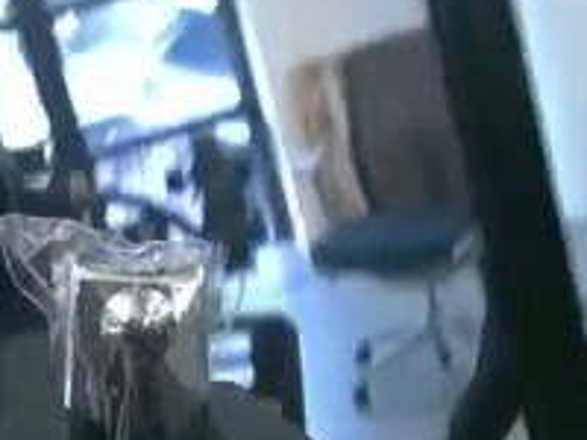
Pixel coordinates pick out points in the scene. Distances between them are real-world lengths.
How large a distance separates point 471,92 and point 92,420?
48.0 cm

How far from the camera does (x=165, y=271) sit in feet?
0.328

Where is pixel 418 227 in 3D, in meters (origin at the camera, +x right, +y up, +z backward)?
(0.377, -0.027, -3.261)

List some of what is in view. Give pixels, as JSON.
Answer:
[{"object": "clear-wrapped silvery sachet", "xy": [110, 324]}]

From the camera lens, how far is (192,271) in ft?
0.330

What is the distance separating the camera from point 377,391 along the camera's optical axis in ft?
11.019

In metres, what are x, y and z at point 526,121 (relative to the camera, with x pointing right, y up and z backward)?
(0.119, 0.052, -0.557)

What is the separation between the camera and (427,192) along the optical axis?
3.524 meters

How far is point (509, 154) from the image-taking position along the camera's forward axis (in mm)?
560

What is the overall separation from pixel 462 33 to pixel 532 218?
0.363ft

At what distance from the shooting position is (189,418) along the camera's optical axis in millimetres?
94

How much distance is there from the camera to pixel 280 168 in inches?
149.53

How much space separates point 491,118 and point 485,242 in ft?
0.232

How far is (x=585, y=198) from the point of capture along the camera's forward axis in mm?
4407
